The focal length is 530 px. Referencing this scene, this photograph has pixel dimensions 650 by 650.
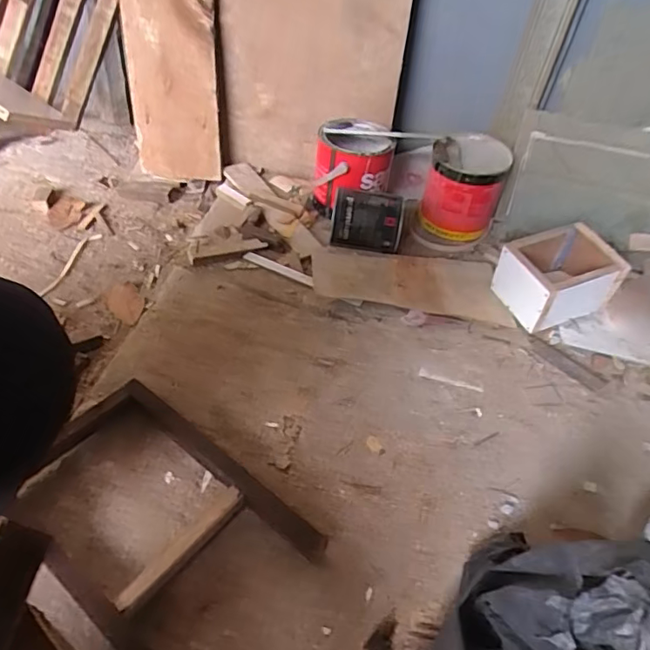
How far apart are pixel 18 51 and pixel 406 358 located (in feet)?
3.42

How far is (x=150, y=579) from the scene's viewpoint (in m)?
0.54

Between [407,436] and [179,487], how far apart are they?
0.30 meters

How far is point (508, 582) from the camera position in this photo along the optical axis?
0.52 meters

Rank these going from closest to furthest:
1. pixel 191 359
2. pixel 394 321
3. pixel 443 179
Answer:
pixel 191 359
pixel 394 321
pixel 443 179

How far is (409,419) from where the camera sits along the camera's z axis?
741mm

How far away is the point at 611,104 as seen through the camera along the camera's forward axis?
1089 mm

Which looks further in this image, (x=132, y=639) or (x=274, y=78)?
(x=274, y=78)

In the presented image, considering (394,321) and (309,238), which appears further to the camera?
(309,238)

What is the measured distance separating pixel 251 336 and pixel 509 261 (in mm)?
440

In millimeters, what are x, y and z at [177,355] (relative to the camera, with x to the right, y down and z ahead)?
(-219, 46, 781)

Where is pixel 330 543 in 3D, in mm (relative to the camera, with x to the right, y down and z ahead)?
(7, 251, 604)

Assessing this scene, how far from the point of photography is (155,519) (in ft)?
1.99

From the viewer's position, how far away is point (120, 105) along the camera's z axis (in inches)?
50.89

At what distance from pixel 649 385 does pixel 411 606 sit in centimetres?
53.6

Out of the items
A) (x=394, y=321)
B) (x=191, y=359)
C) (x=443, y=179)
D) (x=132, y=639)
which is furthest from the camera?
(x=443, y=179)

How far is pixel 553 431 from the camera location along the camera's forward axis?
759 millimetres

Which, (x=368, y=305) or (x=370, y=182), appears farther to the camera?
(x=370, y=182)

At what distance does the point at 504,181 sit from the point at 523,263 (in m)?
0.23

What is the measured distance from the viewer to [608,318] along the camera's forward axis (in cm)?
90.6

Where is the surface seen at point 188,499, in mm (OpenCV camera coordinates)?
(-163, 209, 628)

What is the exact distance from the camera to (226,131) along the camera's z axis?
3.668ft

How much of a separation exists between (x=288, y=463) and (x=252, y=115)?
2.556 ft
